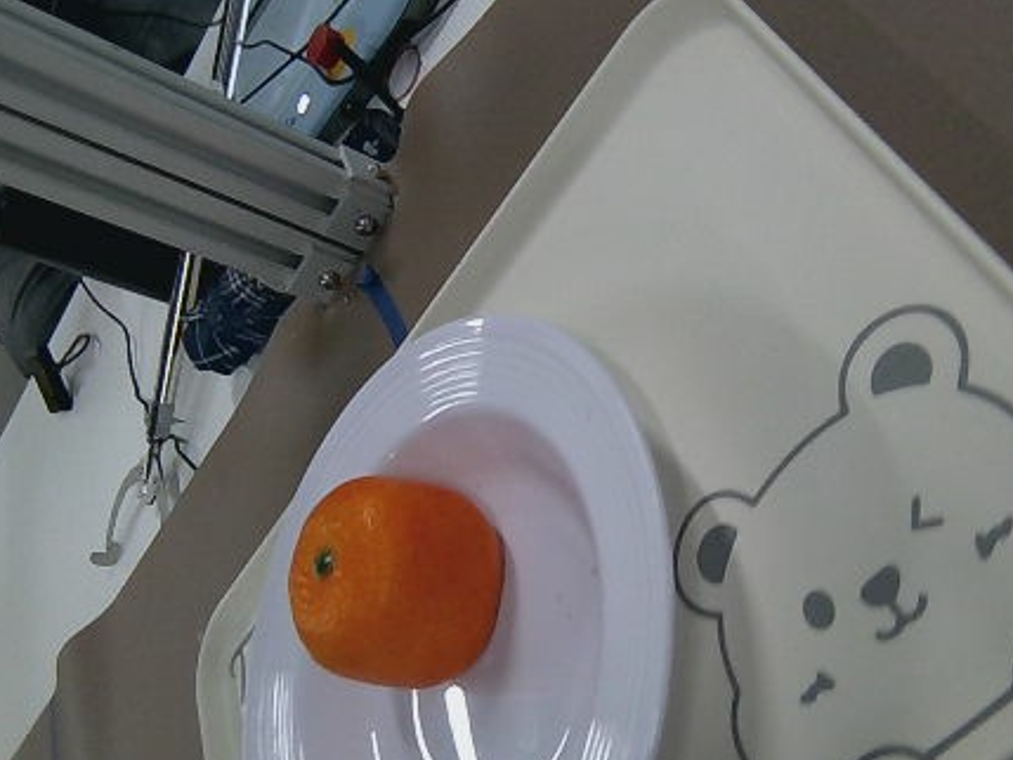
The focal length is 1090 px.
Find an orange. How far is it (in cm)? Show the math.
Location: (397, 565)
Edge pixels: (290, 564), (500, 599)
Size in the image = √((500 - 290)² + (599 - 564)²) = 213 px
True size ≈ 7.0 cm
Depth = focal length × true size / size in the image = 1090 × 7.0 / 213 = 35.8 cm
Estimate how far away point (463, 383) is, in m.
0.363
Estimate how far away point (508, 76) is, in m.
0.444
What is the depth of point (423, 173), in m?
0.477
